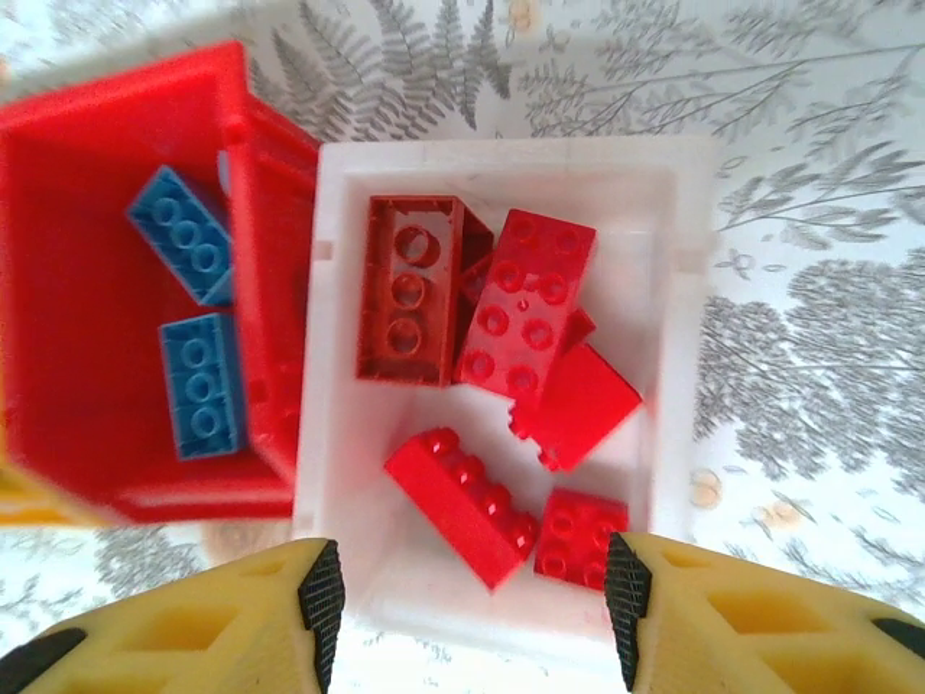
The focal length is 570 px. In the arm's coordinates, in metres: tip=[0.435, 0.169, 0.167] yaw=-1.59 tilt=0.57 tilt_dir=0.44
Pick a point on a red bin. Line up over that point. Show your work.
Red bin: at (87, 304)
Spot straight below the gripper: (557, 464)
Error right in the image ≈ -0.198 m
Error up in the image ≈ 0.067 m
Image right, in the arm's axes = (cos(yaw), sin(yaw)) = (cos(-1.59), sin(-1.59)) = (-0.019, -1.000)
Image up, in the arm's axes = (-sin(yaw), cos(yaw)) = (1.000, -0.019)
Move = error right × image right + error up × image up = -0.198 × (-0.019, -1.000) + 0.067 × (1.000, -0.019) = (0.071, 0.197) m
Target = tip + move = (0.435, 0.169) + (0.071, 0.197) = (0.506, 0.366) m
Length of the move = √(0.071² + 0.197²) = 0.209 m
Lined up already (within 0.02 m)? 0.209 ≥ 0.02, so no
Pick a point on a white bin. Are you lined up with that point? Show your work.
White bin: at (499, 156)
Spot straight below the gripper: (557, 464)
Error right in the image ≈ -0.009 m
Error up in the image ≈ 0.098 m
Image right, in the arm's axes = (cos(yaw), sin(yaw)) = (cos(-1.59), sin(-1.59)) = (-0.019, -1.000)
Image up, in the arm's axes = (-sin(yaw), cos(yaw)) = (1.000, -0.019)
Move = error right × image right + error up × image up = -0.009 × (-0.019, -1.000) + 0.098 × (1.000, -0.019) = (0.098, 0.007) m
Target = tip + move = (0.435, 0.169) + (0.098, 0.007) = (0.533, 0.176) m
Length of the move = √(0.098² + 0.007²) = 0.098 m
Lined up (within 0.02 m)? 0.098 ≥ 0.02, so no
